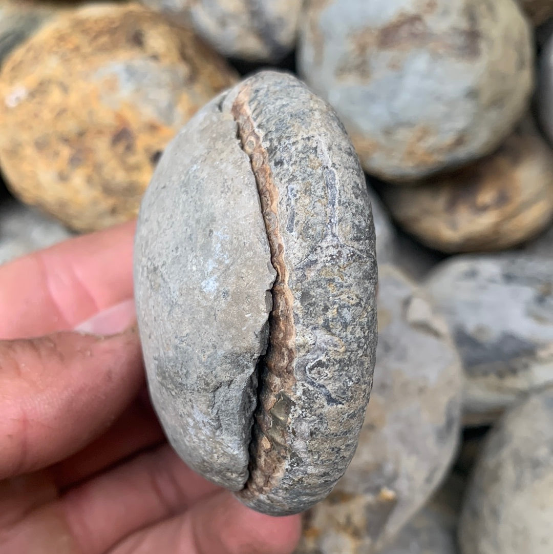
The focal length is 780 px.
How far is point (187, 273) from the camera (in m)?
0.151
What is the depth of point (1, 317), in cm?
21.7
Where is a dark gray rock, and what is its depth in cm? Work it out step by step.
Position in the image: (240, 281)
Edge pixels: (257, 75), (267, 510)
Size in pixels = √((267 − 257)² + (510 − 75)²) = 435 px
Actual size ≈ 8.3 cm
Distance from the camera = focal length × actual size / size in pixels = 780 × 8.3 / 435 = 14.9 cm
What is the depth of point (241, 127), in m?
0.157
